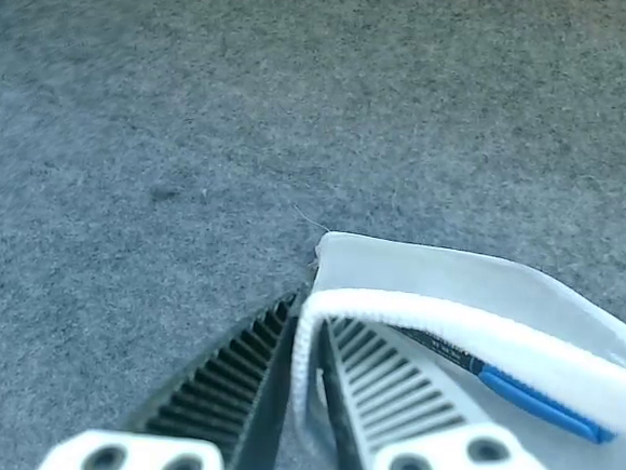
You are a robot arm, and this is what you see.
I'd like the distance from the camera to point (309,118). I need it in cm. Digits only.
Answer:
34.0
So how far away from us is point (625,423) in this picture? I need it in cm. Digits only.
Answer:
11.0
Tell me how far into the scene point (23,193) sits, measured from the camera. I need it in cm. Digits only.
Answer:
33.5
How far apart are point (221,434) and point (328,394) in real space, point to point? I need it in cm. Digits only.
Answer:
3.1
